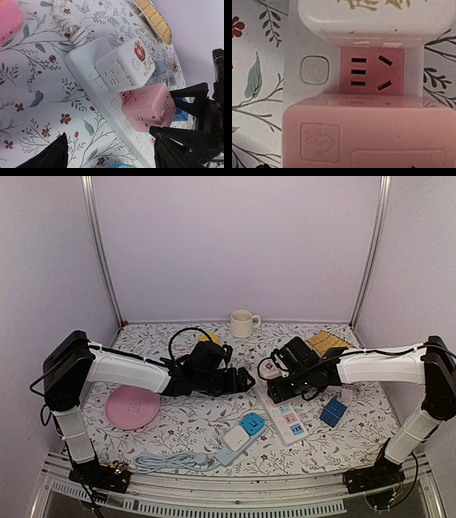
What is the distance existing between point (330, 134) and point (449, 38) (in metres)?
0.120

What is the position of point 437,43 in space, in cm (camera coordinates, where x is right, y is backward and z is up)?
(6.2, -16.7, 2.6)

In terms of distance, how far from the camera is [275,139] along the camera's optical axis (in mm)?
177

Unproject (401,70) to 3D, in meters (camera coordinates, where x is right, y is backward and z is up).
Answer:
(0.031, -0.139, 0.007)

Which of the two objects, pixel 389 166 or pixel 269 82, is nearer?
pixel 389 166

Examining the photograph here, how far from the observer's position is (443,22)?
81 mm

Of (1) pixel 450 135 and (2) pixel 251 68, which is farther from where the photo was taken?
(2) pixel 251 68

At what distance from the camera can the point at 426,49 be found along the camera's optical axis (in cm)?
16.8

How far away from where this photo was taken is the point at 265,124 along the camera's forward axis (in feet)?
0.582

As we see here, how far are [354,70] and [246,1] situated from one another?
10.0 cm

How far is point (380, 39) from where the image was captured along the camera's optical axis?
0.101 m

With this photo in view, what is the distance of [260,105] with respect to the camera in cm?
17.8

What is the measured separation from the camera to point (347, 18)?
8.3cm

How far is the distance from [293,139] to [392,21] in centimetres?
5.0

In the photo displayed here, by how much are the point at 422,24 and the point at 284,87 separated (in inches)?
3.53

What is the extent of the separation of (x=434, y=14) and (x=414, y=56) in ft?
0.195

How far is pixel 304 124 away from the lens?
85 millimetres

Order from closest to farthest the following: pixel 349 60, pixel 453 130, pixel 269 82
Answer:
1. pixel 453 130
2. pixel 349 60
3. pixel 269 82

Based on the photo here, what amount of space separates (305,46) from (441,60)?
0.089m

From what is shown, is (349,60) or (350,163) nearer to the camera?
(350,163)

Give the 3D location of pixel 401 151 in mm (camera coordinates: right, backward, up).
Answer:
(18, -82, -22)

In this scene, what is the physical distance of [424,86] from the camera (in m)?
0.168

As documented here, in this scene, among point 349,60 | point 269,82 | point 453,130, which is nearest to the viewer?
point 453,130
